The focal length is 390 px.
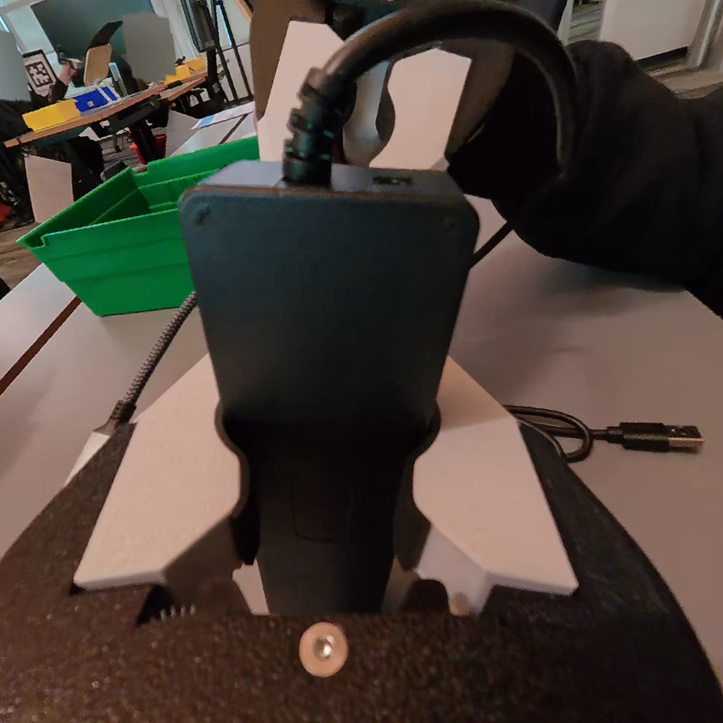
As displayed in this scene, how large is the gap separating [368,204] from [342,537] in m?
0.084

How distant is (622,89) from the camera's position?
256 millimetres

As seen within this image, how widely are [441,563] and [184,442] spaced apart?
0.057 m

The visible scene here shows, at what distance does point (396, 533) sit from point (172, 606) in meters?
0.043

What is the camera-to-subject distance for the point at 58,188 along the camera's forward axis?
2733 millimetres

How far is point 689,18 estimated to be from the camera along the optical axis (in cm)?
323.7

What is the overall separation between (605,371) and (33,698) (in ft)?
0.911

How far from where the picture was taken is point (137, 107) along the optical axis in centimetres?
300.8

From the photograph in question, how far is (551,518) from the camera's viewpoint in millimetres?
73

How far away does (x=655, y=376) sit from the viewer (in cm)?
24.1

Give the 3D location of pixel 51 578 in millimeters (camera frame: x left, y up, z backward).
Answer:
(49, -34, -56)

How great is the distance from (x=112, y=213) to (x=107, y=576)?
0.546m

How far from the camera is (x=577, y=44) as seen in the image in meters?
0.252

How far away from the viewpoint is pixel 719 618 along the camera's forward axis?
15.4cm

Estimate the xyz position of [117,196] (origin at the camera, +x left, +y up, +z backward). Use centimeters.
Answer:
(32.0, 21.3, -49.3)

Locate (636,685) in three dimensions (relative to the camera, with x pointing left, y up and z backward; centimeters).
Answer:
(-3.4, -4.1, -5.2)

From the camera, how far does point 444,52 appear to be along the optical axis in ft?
0.469

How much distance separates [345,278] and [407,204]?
15mm
